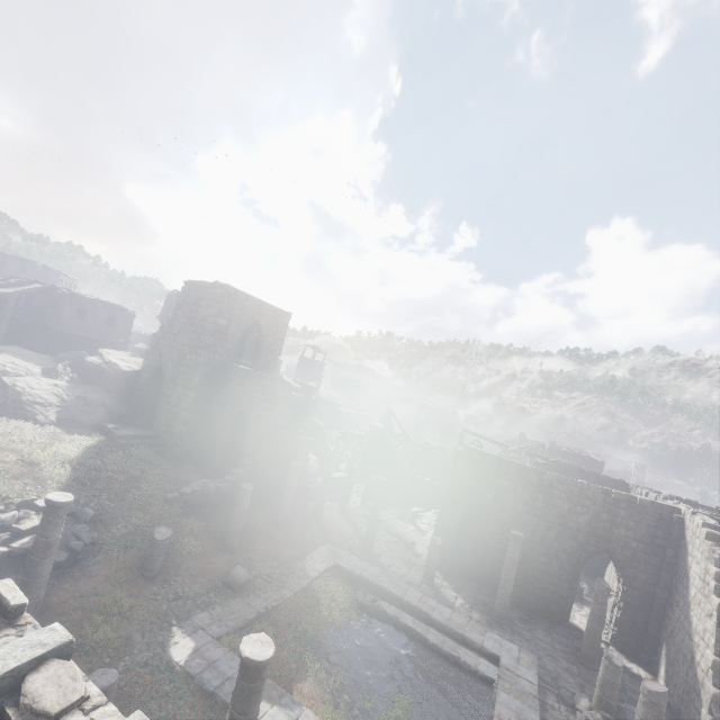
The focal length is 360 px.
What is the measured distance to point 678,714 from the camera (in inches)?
506

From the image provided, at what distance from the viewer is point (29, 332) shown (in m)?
28.8

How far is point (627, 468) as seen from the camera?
6781 cm

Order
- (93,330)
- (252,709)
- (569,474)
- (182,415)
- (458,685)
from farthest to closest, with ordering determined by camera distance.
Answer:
(93,330) > (569,474) > (182,415) > (458,685) > (252,709)

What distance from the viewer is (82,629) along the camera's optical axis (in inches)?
376

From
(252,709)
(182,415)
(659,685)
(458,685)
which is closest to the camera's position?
(252,709)

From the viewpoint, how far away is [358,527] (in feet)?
73.1

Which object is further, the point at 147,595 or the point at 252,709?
the point at 147,595

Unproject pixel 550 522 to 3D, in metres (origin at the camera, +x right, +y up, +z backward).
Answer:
(9.82, -8.38, -18.55)

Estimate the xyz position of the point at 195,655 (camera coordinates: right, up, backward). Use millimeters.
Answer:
(-4557, -8165, -9953)

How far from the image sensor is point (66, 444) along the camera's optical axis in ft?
52.1

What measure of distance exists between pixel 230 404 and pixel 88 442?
6.83m

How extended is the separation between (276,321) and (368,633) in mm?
18669

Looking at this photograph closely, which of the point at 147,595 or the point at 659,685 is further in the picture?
the point at 147,595

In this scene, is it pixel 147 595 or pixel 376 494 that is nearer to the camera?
pixel 147 595

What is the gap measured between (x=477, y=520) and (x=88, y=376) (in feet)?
85.1

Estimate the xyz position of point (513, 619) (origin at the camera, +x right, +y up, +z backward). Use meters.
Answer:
(7.18, -12.12, -16.83)

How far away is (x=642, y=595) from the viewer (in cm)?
1645

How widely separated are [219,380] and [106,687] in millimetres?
15837

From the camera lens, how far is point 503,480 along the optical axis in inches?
776

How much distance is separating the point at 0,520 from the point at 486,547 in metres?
20.5

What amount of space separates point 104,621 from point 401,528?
18.0m

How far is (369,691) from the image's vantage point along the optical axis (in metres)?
10.8
